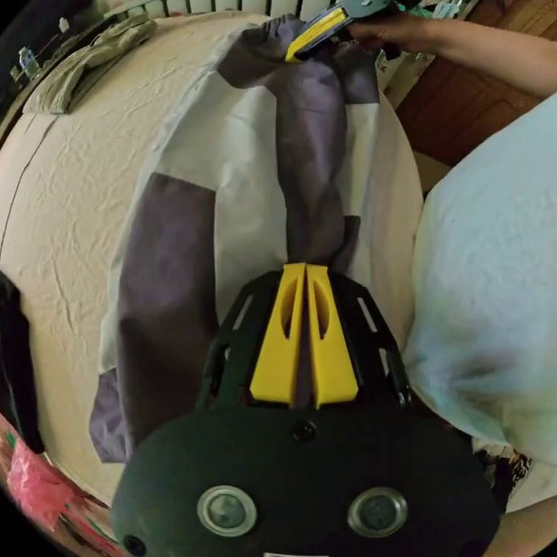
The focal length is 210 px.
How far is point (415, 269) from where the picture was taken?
0.746 ft

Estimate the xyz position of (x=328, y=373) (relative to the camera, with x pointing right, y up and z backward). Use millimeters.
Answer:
(16, -33, -67)

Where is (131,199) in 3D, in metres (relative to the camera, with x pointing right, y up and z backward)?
(-0.200, 0.101, -0.234)

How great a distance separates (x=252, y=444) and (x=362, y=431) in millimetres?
29

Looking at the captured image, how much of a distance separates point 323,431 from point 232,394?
1.24 inches

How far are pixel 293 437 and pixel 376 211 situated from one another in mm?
252

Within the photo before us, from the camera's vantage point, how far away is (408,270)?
0.764 feet

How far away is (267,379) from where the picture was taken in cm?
6.7

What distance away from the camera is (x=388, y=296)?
8.91 inches

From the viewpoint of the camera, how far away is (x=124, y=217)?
9.14 inches

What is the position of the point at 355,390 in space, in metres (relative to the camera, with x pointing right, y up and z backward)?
(0.024, -0.037, -0.061)

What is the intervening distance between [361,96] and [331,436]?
1.173ft

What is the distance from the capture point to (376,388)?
6.0 cm

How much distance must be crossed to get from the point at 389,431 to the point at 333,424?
0.052 ft

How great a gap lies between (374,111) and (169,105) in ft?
1.054

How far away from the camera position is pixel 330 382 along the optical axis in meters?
0.064

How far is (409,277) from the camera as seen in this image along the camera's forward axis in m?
0.233

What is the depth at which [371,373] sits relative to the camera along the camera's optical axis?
0.214 feet
